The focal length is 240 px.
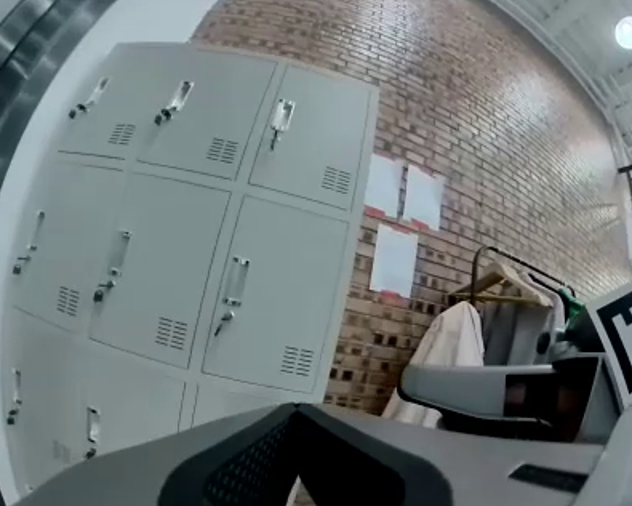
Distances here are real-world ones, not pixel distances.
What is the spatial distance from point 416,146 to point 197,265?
48.78 inches

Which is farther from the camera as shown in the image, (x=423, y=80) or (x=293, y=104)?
(x=423, y=80)

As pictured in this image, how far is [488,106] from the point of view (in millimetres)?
1492

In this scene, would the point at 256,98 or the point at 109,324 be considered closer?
the point at 109,324

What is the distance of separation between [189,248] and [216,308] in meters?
0.147

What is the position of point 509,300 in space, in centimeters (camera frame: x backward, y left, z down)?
(-88.4, -84.0, 18.4)

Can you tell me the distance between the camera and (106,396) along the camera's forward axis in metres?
0.390

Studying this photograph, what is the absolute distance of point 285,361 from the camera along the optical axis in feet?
1.659

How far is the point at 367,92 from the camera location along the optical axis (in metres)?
0.684

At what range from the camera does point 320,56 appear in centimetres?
119.7

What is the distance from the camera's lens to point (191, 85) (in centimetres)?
56.3

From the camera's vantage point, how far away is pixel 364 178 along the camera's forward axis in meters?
0.624

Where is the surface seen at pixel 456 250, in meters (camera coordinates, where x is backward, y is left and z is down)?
(-1.177, -0.735, -0.024)

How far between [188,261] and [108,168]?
339mm

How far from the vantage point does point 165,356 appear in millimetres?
445

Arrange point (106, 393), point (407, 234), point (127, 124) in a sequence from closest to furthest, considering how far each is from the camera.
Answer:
1. point (106, 393)
2. point (127, 124)
3. point (407, 234)

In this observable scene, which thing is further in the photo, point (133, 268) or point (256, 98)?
point (256, 98)

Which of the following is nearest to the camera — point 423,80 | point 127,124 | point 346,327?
point 127,124

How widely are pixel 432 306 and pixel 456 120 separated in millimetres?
1176

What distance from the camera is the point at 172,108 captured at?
541 mm

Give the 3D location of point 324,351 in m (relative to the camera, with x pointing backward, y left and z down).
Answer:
(-0.530, -0.020, 0.228)

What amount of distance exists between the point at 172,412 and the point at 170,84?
864 millimetres

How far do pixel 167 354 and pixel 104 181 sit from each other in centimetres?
45.6
